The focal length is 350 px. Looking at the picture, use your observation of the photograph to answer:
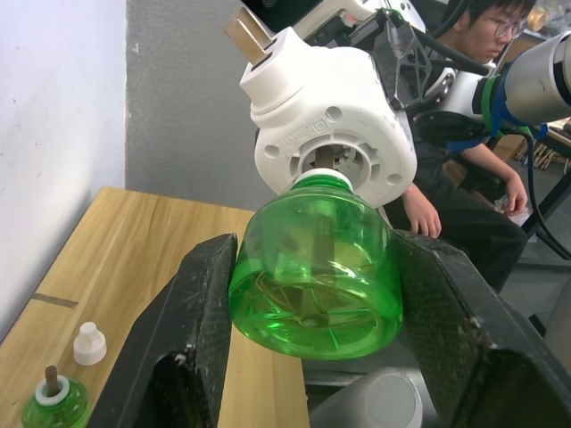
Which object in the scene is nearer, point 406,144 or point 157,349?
point 157,349

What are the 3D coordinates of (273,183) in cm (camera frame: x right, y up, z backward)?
(-0.5, 1.2, -13.4)

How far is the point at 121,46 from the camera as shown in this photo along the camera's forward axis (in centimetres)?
58.8

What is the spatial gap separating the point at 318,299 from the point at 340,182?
0.041 m

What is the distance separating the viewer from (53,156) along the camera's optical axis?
1.369ft

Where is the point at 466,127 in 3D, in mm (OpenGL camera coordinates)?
(165, 79, -317)

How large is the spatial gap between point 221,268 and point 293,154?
55 millimetres

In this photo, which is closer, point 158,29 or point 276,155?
point 276,155

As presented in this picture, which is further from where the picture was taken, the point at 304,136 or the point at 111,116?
the point at 111,116

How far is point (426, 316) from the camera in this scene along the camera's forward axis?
74 mm

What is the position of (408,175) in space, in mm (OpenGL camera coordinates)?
(45, 14, -127)

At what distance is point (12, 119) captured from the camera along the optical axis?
33.0 cm

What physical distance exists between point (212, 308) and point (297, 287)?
1.9cm

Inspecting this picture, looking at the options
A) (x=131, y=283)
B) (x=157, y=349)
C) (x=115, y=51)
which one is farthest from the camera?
(x=115, y=51)

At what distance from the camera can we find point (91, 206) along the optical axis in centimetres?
49.9

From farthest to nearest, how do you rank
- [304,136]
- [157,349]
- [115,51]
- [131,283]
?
1. [115,51]
2. [131,283]
3. [304,136]
4. [157,349]

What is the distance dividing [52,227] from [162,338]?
476 mm

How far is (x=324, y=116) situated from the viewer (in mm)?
112

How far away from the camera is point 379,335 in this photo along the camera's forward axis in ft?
0.281

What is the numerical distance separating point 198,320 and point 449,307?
0.046 meters

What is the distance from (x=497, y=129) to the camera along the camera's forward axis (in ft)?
1.018

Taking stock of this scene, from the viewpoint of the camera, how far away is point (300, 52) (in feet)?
0.363

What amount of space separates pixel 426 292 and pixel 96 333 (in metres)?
0.322
